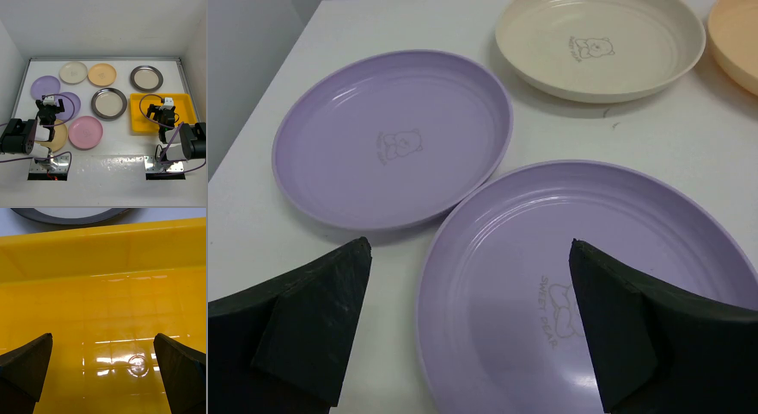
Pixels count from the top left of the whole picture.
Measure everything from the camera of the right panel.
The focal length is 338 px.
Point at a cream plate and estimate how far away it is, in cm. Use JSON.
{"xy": [599, 47], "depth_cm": 34.3}
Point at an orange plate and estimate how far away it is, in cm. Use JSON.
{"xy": [737, 44], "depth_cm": 33.1}
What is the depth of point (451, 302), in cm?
21.7
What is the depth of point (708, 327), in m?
0.058
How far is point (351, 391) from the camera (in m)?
0.194
